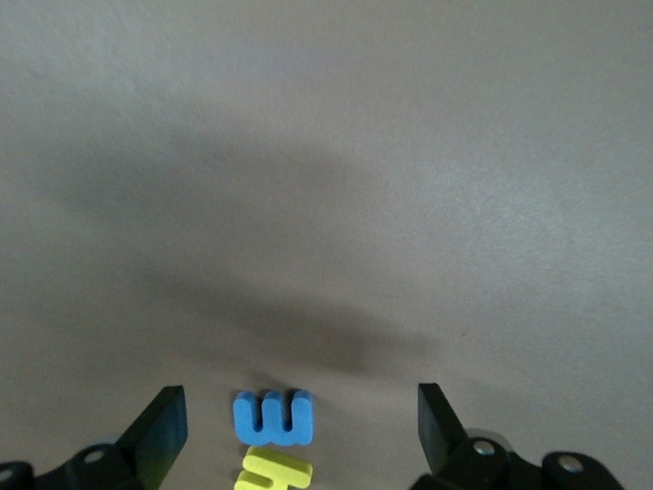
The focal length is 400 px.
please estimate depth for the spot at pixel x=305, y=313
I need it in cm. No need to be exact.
It's 18 centimetres away.
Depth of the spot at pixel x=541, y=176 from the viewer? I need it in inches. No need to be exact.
The spot at pixel x=541, y=176 sits about 7 inches away.
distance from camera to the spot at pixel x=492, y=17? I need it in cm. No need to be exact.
It's about 16 centimetres away.
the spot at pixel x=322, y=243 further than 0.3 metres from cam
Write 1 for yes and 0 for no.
0
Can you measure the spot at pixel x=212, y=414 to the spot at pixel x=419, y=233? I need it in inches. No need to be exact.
Estimated: 5 inches.
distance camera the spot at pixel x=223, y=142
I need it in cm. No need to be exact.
Somewhere near 17 centimetres.
